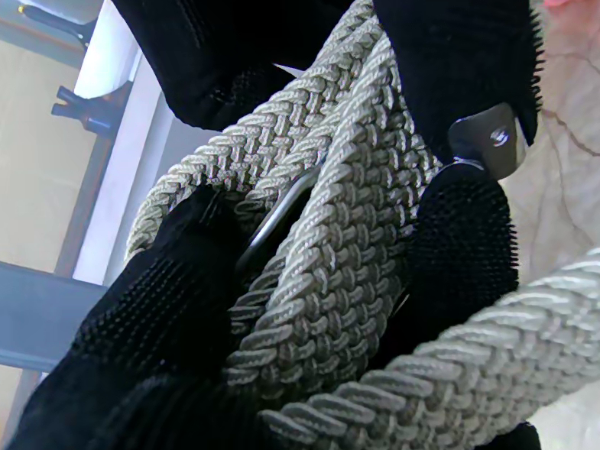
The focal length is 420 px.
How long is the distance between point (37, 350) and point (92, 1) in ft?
1.077

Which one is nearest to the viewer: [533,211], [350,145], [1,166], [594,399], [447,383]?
[447,383]

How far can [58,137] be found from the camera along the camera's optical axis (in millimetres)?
370

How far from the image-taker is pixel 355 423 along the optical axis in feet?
0.203

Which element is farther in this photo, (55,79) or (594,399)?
(55,79)

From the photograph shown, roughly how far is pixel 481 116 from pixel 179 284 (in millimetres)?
62

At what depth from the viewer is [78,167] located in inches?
14.75

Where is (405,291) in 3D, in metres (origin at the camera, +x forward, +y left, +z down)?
(0.087, -0.021, 0.014)

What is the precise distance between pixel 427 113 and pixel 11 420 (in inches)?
16.67

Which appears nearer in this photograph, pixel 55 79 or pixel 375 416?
pixel 375 416

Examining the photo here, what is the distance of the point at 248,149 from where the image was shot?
10.7cm

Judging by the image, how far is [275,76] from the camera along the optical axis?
117mm

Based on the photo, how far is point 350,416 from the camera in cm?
6.2

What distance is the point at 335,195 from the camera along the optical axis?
0.275ft

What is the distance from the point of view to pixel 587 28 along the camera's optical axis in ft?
0.833

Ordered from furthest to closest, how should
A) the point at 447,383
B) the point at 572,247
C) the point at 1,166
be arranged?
the point at 1,166 → the point at 572,247 → the point at 447,383

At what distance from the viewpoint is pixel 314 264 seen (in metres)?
0.081

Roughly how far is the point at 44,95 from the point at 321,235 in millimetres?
391

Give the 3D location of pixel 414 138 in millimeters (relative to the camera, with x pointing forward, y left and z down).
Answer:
(92, -24, -18)

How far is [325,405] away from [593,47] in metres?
0.272

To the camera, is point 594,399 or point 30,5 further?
point 30,5

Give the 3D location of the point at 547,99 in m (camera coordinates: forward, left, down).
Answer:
(0.268, -0.150, -0.076)

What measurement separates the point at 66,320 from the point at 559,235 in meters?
0.379
